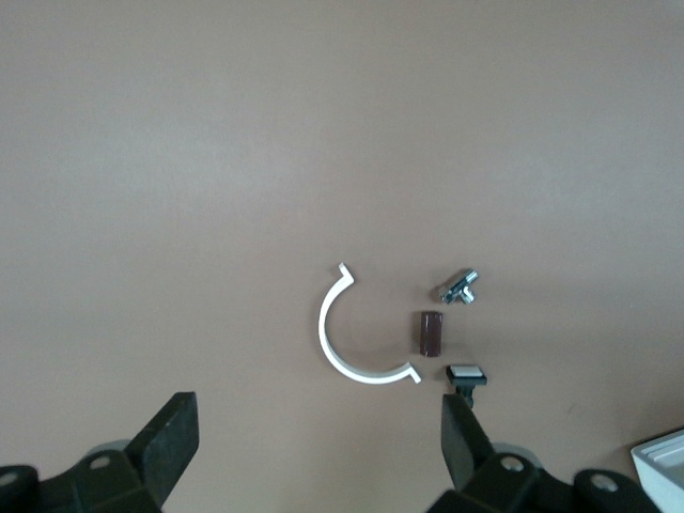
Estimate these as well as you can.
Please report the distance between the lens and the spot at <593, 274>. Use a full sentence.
From the lens, the spot at <593, 274> is about 60.1 centimeters away.
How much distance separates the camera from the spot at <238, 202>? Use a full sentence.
The spot at <238, 202> is at a depth of 57.5 centimeters.
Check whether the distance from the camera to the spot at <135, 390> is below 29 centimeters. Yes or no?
No
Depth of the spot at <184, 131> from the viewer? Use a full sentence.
Measured from the camera, the spot at <184, 131> is 56.2 centimeters away.
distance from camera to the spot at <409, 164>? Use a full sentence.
The depth of the spot at <409, 164> is 57.5 centimeters.
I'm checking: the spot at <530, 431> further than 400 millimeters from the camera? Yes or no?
Yes
